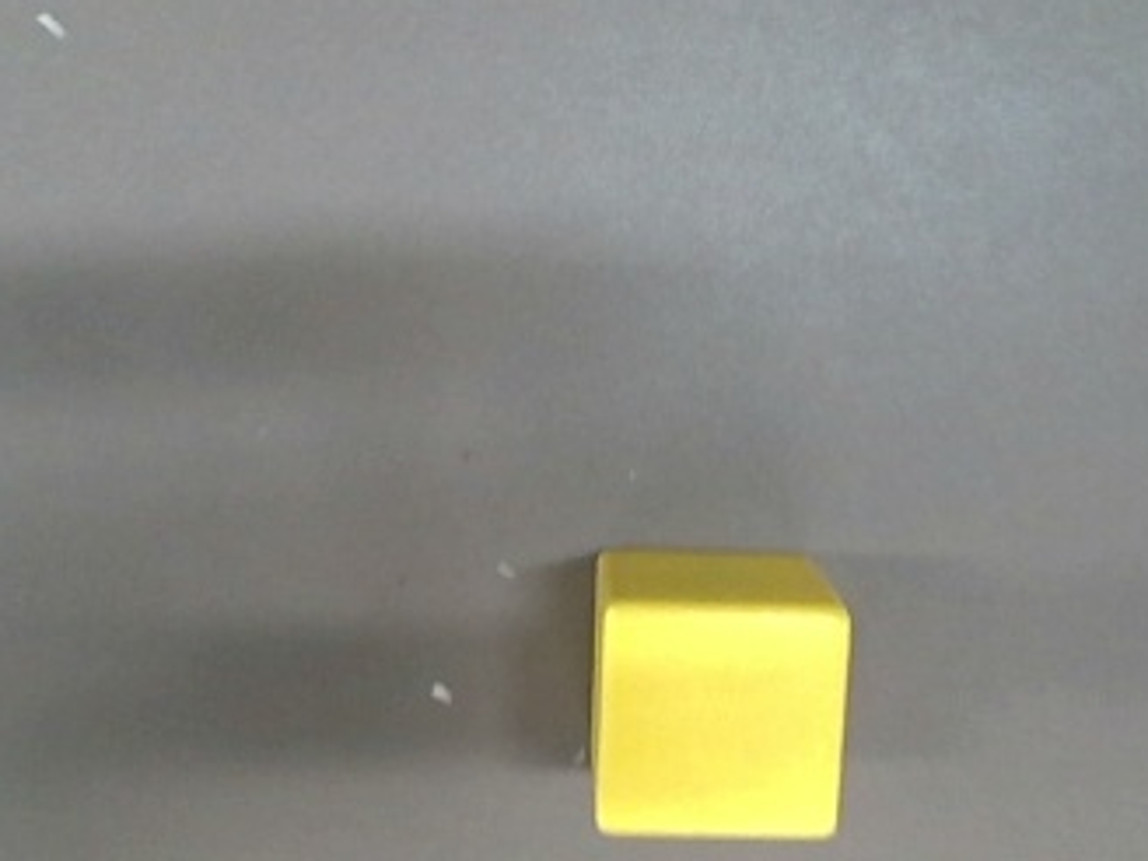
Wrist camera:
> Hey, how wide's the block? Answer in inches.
2.0 in
